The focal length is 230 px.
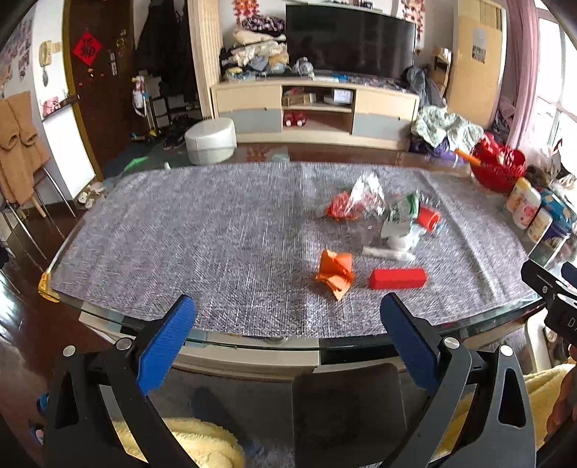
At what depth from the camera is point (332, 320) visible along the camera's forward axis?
9.72 inches

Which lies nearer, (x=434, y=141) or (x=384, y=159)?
(x=384, y=159)

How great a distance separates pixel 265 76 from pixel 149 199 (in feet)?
4.866

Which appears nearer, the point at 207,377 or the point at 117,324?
the point at 117,324

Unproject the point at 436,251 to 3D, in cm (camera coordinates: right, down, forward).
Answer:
(24.4, 2.9, 31.6)

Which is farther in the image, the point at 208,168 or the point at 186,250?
the point at 208,168

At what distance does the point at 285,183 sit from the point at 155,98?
6.615 ft

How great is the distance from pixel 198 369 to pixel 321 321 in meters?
0.439

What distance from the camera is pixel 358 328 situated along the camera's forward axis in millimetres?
236

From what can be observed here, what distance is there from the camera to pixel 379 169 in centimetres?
49.5

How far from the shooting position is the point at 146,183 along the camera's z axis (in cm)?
47.9

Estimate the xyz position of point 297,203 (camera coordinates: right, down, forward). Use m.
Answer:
(0.016, -0.054, 0.401)

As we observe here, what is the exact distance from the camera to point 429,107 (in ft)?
4.230

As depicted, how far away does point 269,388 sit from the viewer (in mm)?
488

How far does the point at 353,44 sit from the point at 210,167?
1698 millimetres

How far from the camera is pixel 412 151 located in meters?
1.449

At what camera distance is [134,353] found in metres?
0.059

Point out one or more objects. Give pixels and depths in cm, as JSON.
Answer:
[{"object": "grey cloth", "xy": [215, 234], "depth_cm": 34.9}]
